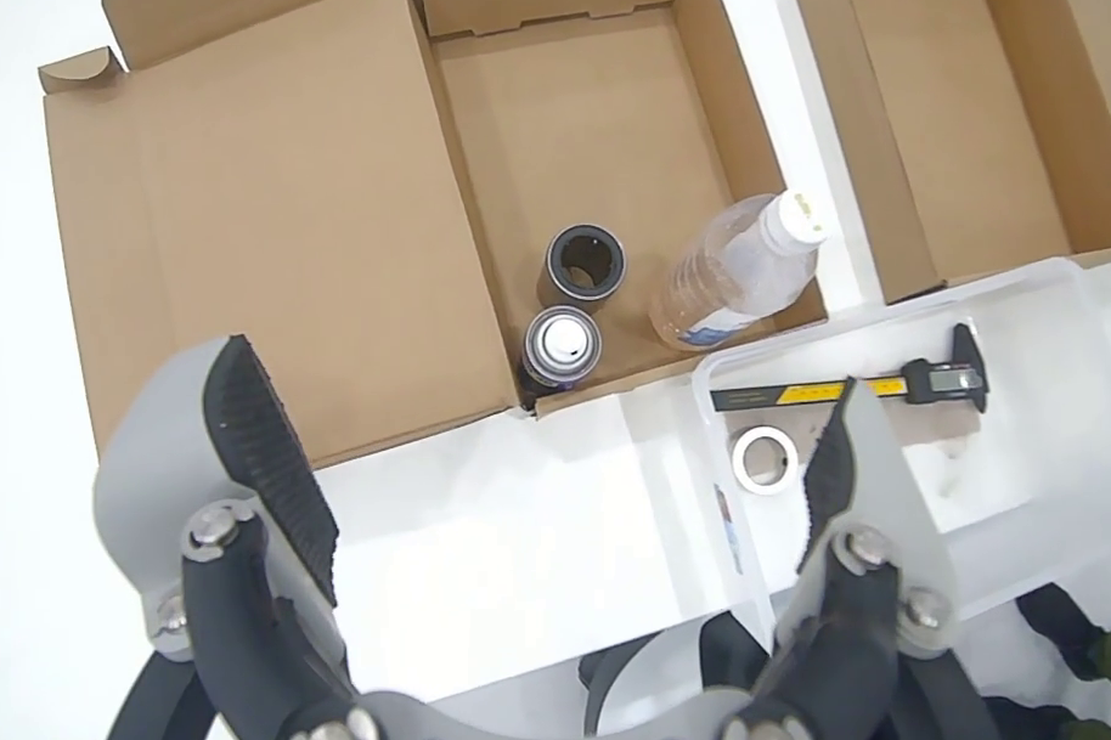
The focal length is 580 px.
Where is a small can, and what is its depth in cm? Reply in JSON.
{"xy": [562, 344], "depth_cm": 32.4}
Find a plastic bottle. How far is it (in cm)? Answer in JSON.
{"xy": [751, 264], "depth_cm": 29.7}
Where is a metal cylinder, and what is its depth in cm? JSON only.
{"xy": [584, 264], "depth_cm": 40.3}
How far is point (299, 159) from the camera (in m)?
0.376
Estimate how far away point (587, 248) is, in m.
0.382
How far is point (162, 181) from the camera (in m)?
0.384
